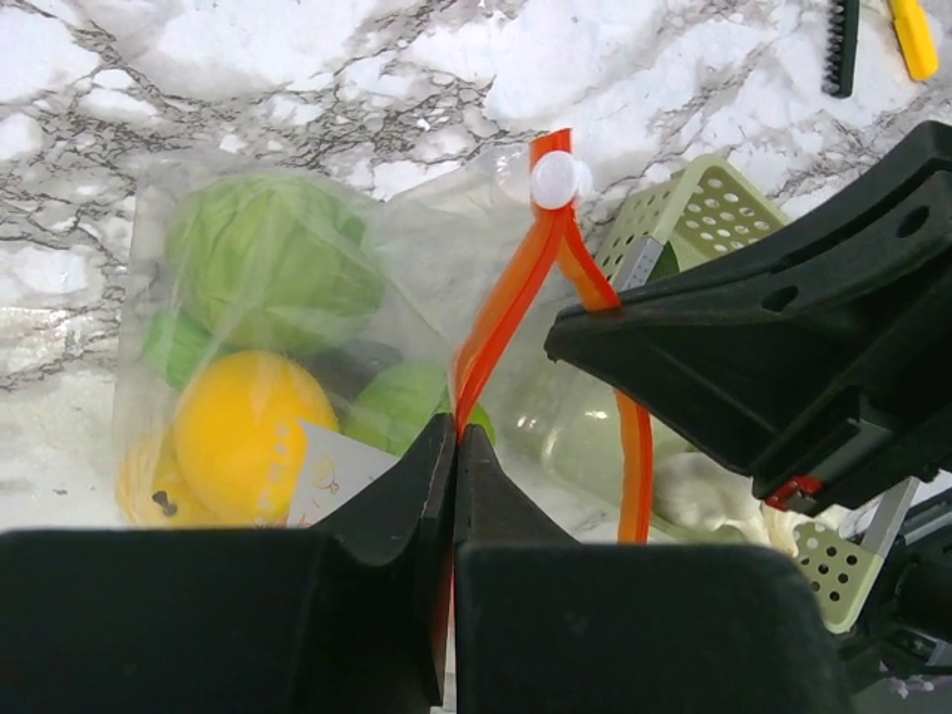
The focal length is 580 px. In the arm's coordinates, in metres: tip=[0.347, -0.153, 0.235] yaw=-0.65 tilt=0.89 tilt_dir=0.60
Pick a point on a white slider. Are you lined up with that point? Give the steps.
White slider: pixel (554, 180)
Spot straight below the gripper: (352, 386)
Gap right in the image: about 0.026 m
Gap up in the image: about 0.066 m
Image right, in the arm's axes = (cos(yaw), sin(yaw)) = (cos(-0.65), sin(-0.65)) = (0.796, -0.605)
Image up, in the arm's axes = (-sin(yaw), cos(yaw)) = (0.605, 0.796)
Move = gap right * image right + gap up * image up = 0.026 * (0.796, -0.605) + 0.066 * (0.605, 0.796) = (0.061, 0.037) m
Target = tip + move = (0.347, -0.153) + (0.061, 0.037) = (0.408, -0.116) m
Distance to move = sqrt(0.061^2 + 0.037^2) = 0.071 m
Lined up (within 0.02 m)? 0.071 >= 0.02, so no
